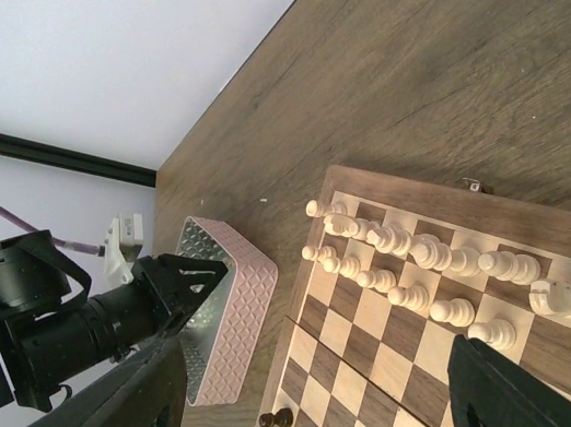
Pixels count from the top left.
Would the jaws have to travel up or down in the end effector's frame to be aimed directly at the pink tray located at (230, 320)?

Down.

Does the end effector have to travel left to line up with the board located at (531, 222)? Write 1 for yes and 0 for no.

0

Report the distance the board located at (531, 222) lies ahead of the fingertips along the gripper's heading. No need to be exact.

About 14 centimeters.

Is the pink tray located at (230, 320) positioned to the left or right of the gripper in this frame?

Left.

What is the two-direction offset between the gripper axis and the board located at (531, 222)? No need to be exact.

Right: 12 centimeters, down: 3 centimeters.

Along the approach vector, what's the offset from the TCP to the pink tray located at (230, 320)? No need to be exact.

About 27 centimeters.

